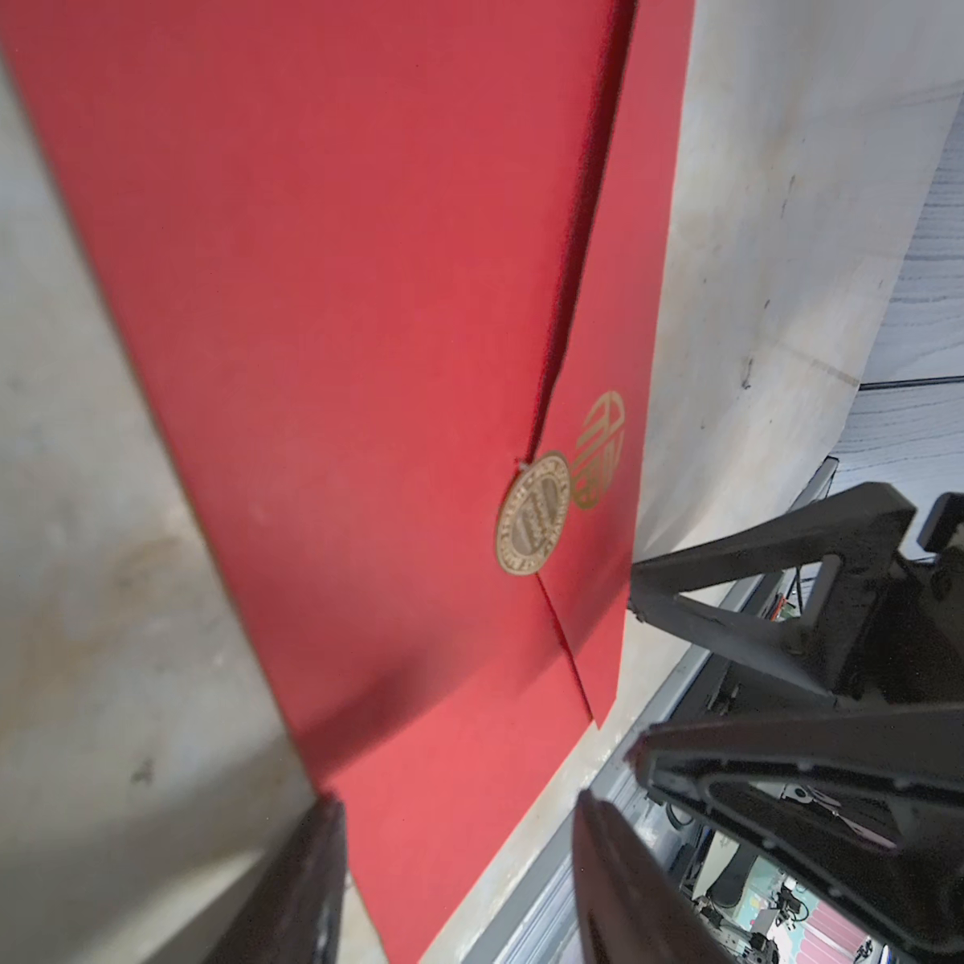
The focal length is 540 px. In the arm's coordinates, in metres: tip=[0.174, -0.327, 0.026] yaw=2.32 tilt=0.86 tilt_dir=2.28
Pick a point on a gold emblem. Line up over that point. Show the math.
Gold emblem: pixel (532, 516)
Spot straight below the gripper: (394, 771)
Gap right in the image: about 0.038 m
Gap up in the image: about 0.037 m
Image right, in the arm's axes = (cos(yaw), sin(yaw)) = (cos(2.32), sin(2.32)) = (-0.681, 0.732)
Image up, in the arm's axes = (-sin(yaw), cos(yaw)) = (-0.732, -0.681)
Move = gap right * image right + gap up * image up = 0.038 * (-0.681, 0.732) + 0.037 * (-0.732, -0.681) = (-0.053, 0.003) m
New position = tip + move = (0.174, -0.327) + (-0.053, 0.003) = (0.121, -0.324) m
Distance to move = sqrt((-0.053)^2 + 0.003^2) = 0.053 m
Lined up already (within 0.02 m)? 0.053 >= 0.02, so no
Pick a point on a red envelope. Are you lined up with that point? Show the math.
Red envelope: pixel (365, 192)
Spot straight below the gripper: (394, 771)
Gap right in the image: about 0.000 m
Gap up in the image: about 0.091 m
Image right, in the arm's axes = (cos(yaw), sin(yaw)) = (cos(2.32), sin(2.32)) = (-0.681, 0.732)
Image up, in the arm's axes = (-sin(yaw), cos(yaw)) = (-0.732, -0.681)
Move = gap right * image right + gap up * image up = 0.000 * (-0.681, 0.732) + 0.091 * (-0.732, -0.681) = (-0.067, -0.062) m
New position = tip + move = (0.174, -0.327) + (-0.067, -0.062) = (0.107, -0.389) m
Distance to move = sqrt((-0.067)^2 + (-0.062)^2) = 0.091 m
Lined up (within 0.02 m)? 0.091 >= 0.02, so no
